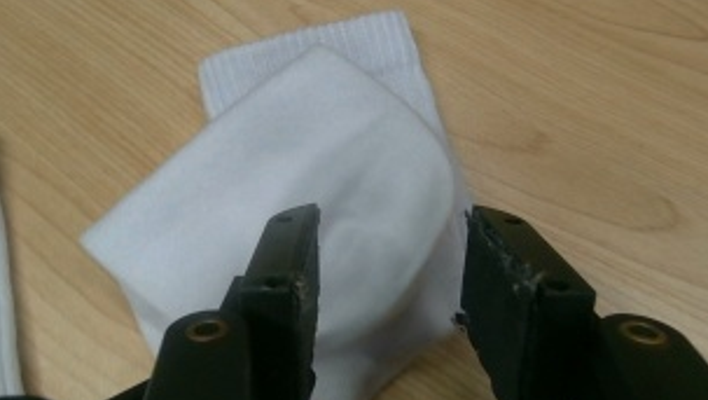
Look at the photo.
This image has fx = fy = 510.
is point <246, 64> behind point <118, 319> depth-wise Yep.
How much farther away does point <227, 47> sit than point <554, 232>? 1.3 inches.
Would you say the folded sock at pixel <339, 143> sits under 3 inches away from the camera? Nope.
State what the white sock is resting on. The white sock is on a surface with a light wood grain.
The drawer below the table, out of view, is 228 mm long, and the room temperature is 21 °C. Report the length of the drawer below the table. The drawer below the table is 228 mm long.
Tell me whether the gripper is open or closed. The gripper is open.
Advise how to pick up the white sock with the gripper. Pinch the folded layers together gently.
Has point <526, 143> got more than 15 inches of space between it and the camera? Nope.
